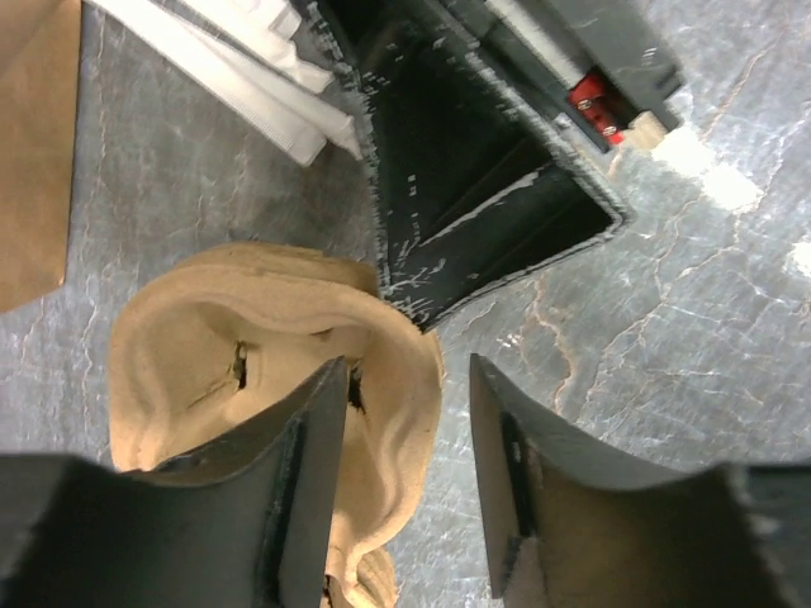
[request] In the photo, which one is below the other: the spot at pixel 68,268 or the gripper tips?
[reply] the gripper tips
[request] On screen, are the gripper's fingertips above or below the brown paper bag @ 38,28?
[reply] below
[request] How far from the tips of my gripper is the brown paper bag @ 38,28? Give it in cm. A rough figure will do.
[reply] 17
